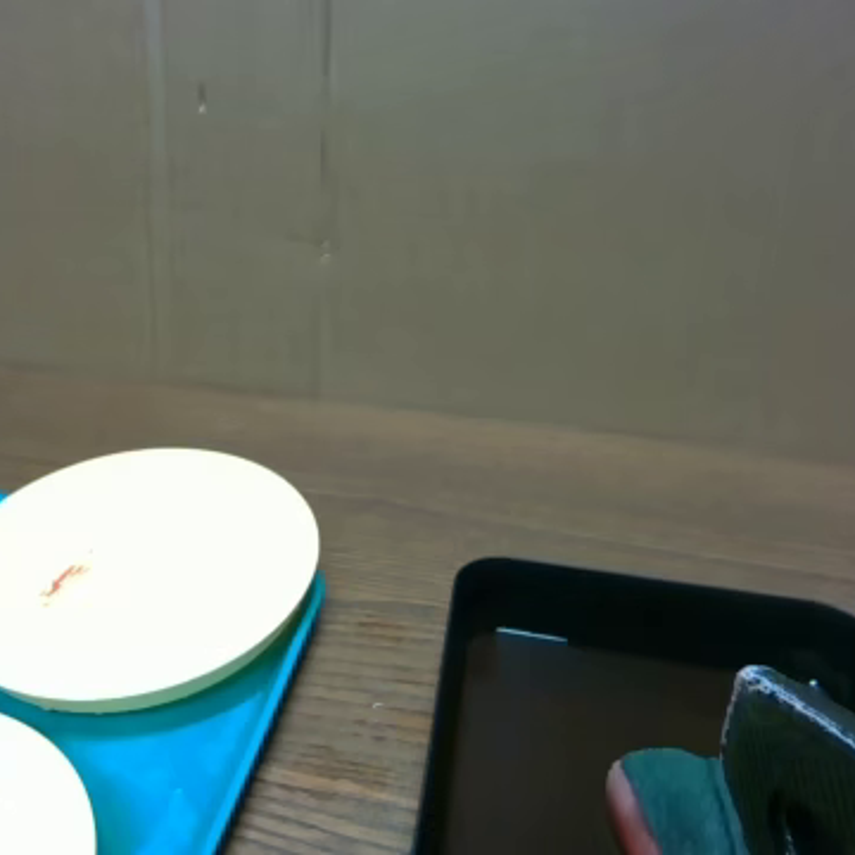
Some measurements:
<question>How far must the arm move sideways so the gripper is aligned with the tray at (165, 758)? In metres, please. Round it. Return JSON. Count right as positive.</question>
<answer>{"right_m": -0.08}</answer>
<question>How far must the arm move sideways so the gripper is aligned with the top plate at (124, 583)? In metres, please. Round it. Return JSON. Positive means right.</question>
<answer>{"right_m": -0.12}</answer>
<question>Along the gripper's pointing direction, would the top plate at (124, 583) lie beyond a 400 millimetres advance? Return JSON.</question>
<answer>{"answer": false}</answer>
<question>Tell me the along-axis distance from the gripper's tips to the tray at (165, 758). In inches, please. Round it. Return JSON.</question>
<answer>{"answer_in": 6}</answer>
